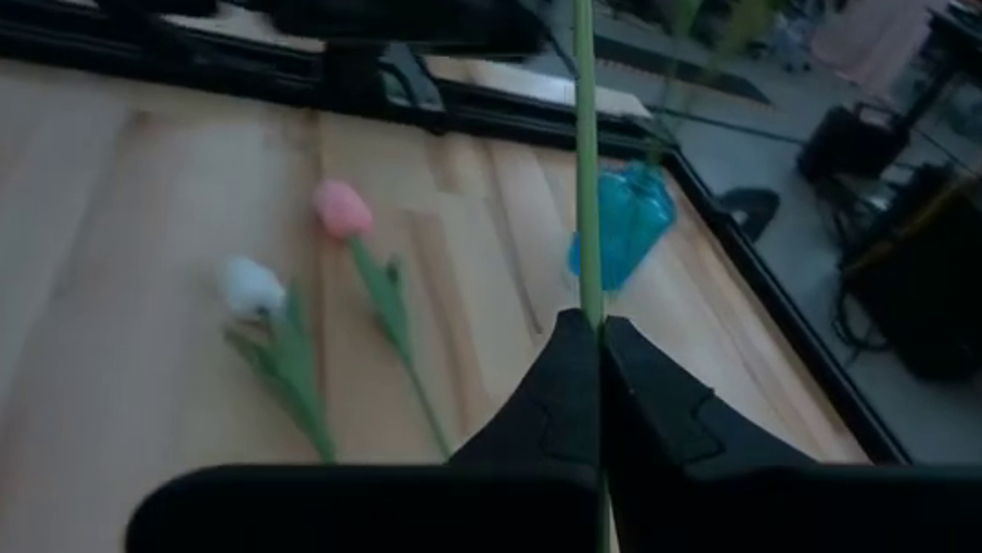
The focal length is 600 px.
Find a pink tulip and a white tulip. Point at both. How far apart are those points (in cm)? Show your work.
Pink tulip: at (344, 212), depth ≈ 41.2 cm
White tulip: at (254, 292), depth ≈ 34.3 cm
Gap in the image plane ≈ 5.8 cm
Depth gap = 41.2 − 34.3 = 6.9 cm
Total distance = √(gap in the image plane² + depth gap²) = √(5.8² + 6.9²) = 9.0 cm
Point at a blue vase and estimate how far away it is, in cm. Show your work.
Position in the image: (636, 205)
Opposite edges: (637, 163), (637, 267)
Apparent span = 267 − 163 = 104 px
Real span ≈ 8.0 cm
Depth = focal length × real span / apparent span = 600 × 8.0 / 104 = 46.2 cm
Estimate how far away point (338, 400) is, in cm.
32.5
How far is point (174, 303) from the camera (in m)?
0.332
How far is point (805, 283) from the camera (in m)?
2.294
